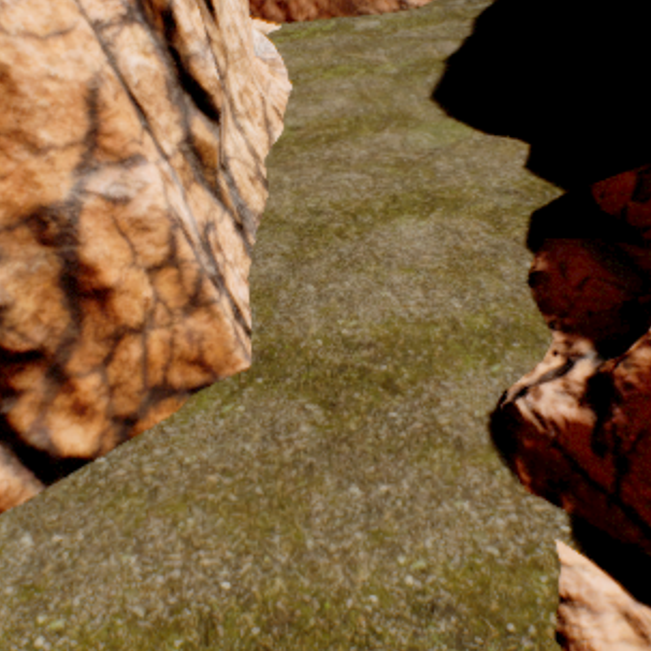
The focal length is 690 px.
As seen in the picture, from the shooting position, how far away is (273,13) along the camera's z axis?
17953 mm

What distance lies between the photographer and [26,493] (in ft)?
22.4

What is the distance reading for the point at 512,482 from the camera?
6.81m

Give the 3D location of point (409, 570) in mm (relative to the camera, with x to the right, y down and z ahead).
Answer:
(701, 2008, 6222)

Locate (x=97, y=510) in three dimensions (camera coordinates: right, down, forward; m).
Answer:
(-2.14, 1.66, 6.74)

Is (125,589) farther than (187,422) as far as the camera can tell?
No

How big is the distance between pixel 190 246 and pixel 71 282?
55.0 inches

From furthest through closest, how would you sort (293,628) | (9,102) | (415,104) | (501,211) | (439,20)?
(439,20) → (415,104) → (501,211) → (9,102) → (293,628)

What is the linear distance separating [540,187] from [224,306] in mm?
5694

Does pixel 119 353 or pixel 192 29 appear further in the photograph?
pixel 192 29

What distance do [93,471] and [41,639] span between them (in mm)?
1584

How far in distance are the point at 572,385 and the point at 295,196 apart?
17.9 feet

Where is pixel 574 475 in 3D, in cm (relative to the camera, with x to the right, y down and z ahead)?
(231, 133, 671)

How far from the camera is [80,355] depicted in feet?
23.0

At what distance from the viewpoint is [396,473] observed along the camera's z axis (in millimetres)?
6927

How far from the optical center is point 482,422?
24.1ft

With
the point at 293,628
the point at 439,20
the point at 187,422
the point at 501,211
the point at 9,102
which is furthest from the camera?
the point at 439,20

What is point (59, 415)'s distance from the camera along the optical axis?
6.95 metres

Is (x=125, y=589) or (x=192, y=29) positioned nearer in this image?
(x=125, y=589)

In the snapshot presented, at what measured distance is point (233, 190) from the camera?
9.76m

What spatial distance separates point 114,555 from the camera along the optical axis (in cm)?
640

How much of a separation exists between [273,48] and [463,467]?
40.9 ft

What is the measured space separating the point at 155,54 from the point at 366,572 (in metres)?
6.34
